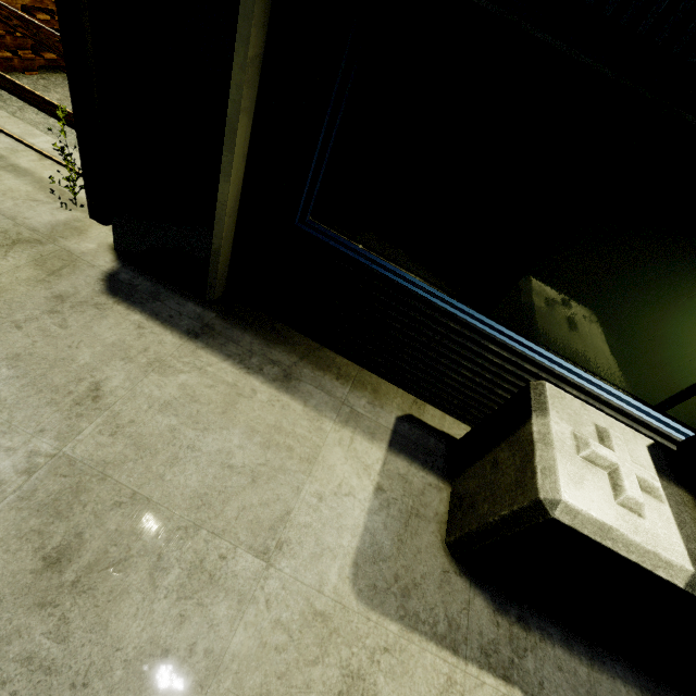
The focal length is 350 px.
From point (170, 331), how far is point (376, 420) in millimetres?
1770

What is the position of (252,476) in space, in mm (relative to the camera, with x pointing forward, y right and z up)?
(2197, -601, -814)

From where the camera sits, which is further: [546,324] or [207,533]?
[546,324]

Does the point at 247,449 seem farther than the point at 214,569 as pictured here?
Yes

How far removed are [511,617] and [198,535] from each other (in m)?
2.01

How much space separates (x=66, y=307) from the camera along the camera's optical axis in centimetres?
249

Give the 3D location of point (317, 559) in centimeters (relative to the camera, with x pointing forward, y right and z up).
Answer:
(203, -18, -123)

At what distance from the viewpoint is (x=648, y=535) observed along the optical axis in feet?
5.73

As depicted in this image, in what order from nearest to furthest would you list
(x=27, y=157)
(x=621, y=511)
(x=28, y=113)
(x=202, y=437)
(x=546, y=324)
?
(x=621, y=511) → (x=202, y=437) → (x=546, y=324) → (x=27, y=157) → (x=28, y=113)

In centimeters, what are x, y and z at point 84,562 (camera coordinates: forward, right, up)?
(165, -125, -102)

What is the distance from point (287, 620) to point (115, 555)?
919 millimetres

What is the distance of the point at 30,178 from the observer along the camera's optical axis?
10.5 feet

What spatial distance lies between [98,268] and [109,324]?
64 cm

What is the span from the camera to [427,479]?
2.66 m

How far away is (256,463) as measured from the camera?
2.26 meters

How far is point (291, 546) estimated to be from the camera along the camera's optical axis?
6.63ft

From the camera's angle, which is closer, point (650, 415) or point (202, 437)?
point (202, 437)

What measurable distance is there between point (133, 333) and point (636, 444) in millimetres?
3520

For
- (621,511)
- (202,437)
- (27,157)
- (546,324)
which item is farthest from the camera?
(27,157)

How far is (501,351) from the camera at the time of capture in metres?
2.62

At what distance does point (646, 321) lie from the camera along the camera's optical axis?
2279 mm

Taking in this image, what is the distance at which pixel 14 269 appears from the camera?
2.54 metres

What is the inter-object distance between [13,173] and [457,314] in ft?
13.5
